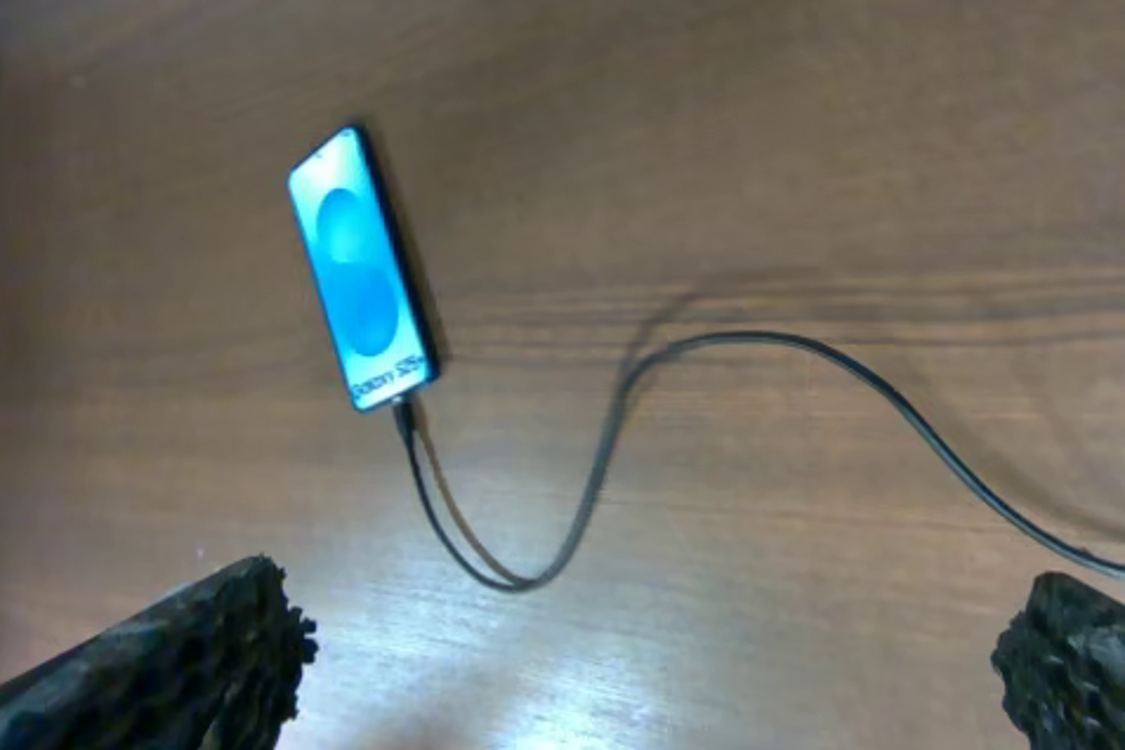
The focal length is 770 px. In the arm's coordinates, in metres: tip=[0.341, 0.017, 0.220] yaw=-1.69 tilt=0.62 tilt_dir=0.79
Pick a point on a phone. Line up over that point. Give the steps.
Phone: at (362, 270)
Going straight down, the gripper lands at: (957, 382)
Error right in the picture ≈ -0.329 m
Error up in the picture ≈ 0.043 m
Picture right, in the arm's axes = (cos(yaw), sin(yaw)) = (cos(-1.69), sin(-1.69)) = (-0.119, -0.993)
Picture up, in the arm's axes = (-sin(yaw), cos(yaw)) = (0.993, -0.119)
Move = error right * picture right + error up * picture up = -0.329 * (-0.119, -0.993) + 0.043 * (0.993, -0.119) = (0.082, 0.322) m
Target = tip + move = (0.341, 0.017) + (0.082, 0.322) = (0.423, 0.339) m
Distance to move = sqrt(0.082^2 + 0.322^2) = 0.332 m
Lined up already (within 0.02 m)? 0.332 >= 0.02, so no
